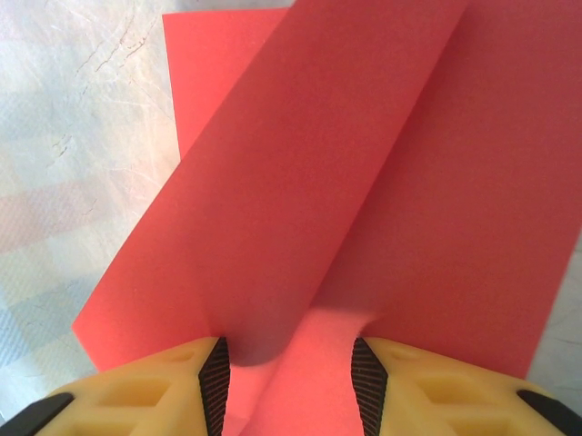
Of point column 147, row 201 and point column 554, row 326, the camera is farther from point column 147, row 201.
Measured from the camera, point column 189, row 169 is 99 millimetres away.
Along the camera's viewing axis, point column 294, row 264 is 95 millimetres out.
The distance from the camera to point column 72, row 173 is 153 millimetres.
